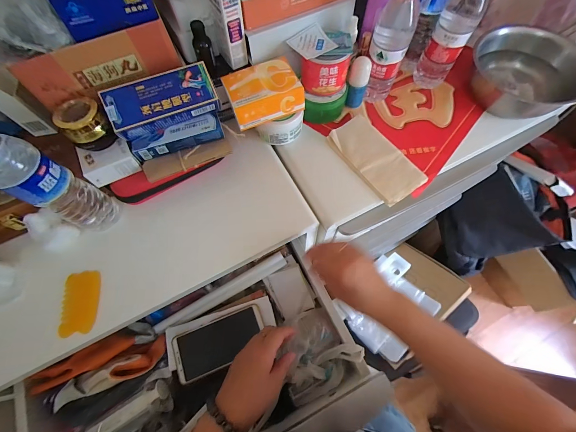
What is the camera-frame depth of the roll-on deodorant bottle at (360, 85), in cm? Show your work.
Edges: (362, 55), (353, 108)
True size across the line of sight ≈ 10.2 cm
Size in pixels = √((362 - 353)² + (108 - 55)²) = 54 px
Focal length ≈ 260 px
Depth = focal length × true size / size in pixels = 260 × 10.2 / 54 = 49.1 cm
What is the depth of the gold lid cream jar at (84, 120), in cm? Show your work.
Edges: (64, 102), (108, 147)
True size across the line of sight ≈ 9.0 cm
Size in pixels = √((108 - 64)² + (147 - 102)²) = 63 px
Depth = focal length × true size / size in pixels = 260 × 9.0 / 63 = 37.1 cm
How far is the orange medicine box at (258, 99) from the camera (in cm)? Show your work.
Edges: (230, 105), (299, 80)
True size across the line of sight ≈ 12.2 cm
Size in pixels = √((299 - 230)² + (105 - 80)²) = 73 px
Depth = focal length × true size / size in pixels = 260 × 12.2 / 73 = 43.5 cm
